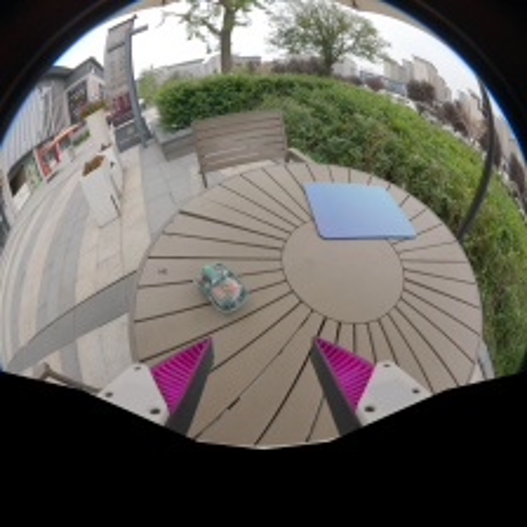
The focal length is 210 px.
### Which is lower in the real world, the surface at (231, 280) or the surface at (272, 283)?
It's the surface at (272, 283).

